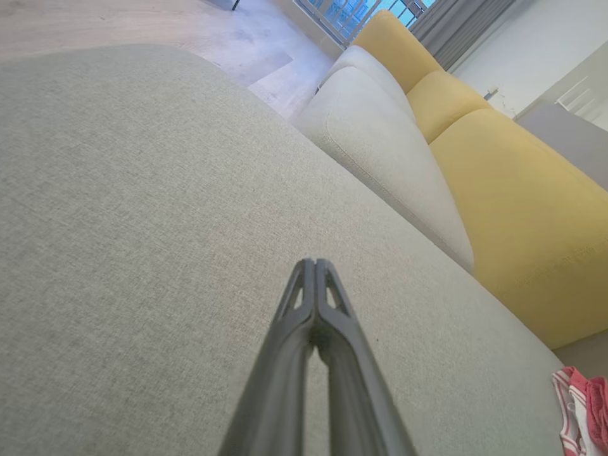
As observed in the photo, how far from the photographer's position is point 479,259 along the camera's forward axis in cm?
84.4

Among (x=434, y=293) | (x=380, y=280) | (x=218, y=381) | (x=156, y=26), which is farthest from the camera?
(x=156, y=26)

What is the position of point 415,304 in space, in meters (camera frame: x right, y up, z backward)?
(0.119, -0.082, -0.328)

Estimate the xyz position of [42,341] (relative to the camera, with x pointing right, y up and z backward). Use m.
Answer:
(-0.117, -0.051, -0.137)

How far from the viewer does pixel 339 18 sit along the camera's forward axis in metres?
3.28

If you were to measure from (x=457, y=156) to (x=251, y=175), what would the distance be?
1252mm

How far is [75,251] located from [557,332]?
3.326 feet

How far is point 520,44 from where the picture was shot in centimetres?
215.0

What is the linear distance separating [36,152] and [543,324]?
1.01 meters

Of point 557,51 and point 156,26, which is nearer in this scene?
point 156,26

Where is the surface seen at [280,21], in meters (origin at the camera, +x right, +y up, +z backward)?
(-0.204, 1.823, -2.639)

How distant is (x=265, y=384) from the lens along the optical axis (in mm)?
63

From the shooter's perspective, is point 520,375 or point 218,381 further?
point 520,375

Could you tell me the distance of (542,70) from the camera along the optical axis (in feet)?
5.65

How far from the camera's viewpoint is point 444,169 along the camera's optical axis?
1.29m

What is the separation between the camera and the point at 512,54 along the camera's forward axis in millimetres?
2145

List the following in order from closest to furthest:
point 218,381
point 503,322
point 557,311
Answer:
point 218,381 → point 503,322 → point 557,311

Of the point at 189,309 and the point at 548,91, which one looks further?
the point at 548,91

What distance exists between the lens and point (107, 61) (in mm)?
284

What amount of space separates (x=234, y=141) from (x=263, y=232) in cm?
11.5

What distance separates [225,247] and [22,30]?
103.8 cm

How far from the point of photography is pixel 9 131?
18.1cm

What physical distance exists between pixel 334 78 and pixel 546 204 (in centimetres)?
82.2
